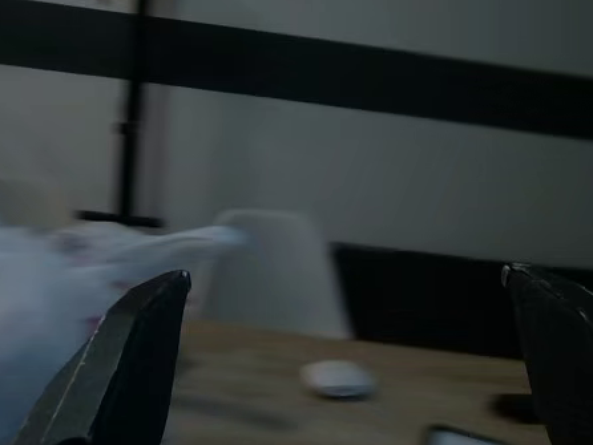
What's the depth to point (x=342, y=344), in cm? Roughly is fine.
~82 cm
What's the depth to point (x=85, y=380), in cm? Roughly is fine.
~7 cm
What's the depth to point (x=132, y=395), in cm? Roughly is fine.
~8 cm
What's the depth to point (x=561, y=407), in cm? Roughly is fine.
~9 cm
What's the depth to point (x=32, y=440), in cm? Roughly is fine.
~6 cm
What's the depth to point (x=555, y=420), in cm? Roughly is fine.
~9 cm
